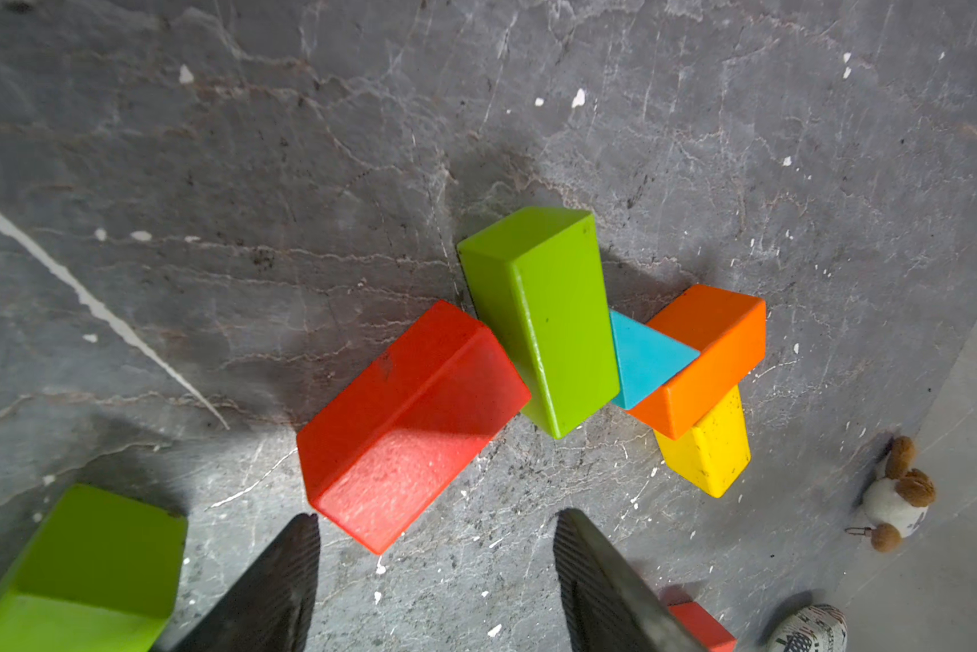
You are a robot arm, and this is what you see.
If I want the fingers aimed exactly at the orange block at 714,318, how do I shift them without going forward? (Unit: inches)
4.4 inches to the right; 0.8 inches up.
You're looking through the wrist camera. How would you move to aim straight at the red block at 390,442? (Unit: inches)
0.5 inches to the left; 0.9 inches up.
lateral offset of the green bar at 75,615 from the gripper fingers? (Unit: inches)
2.8 inches to the left.
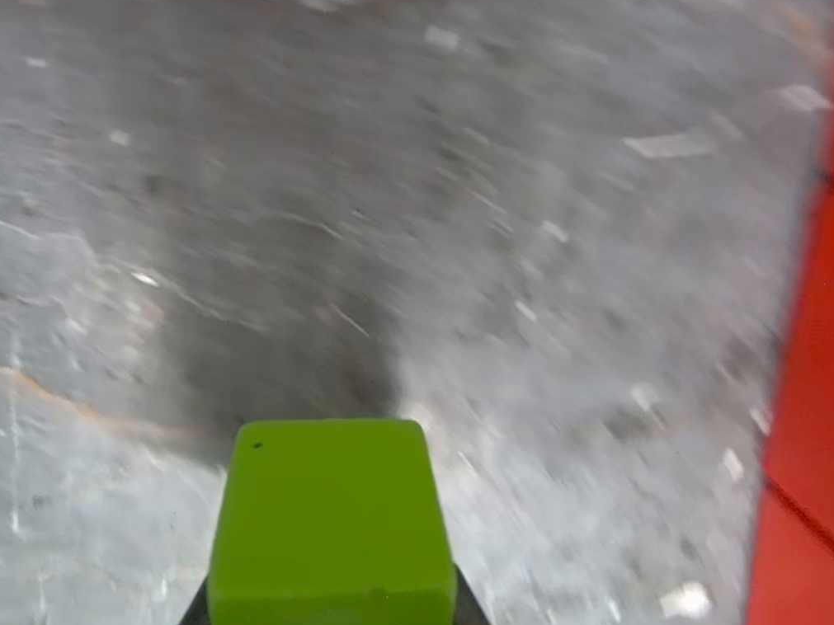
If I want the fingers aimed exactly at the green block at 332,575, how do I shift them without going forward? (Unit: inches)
0.0 inches to the left; 1.0 inches up.
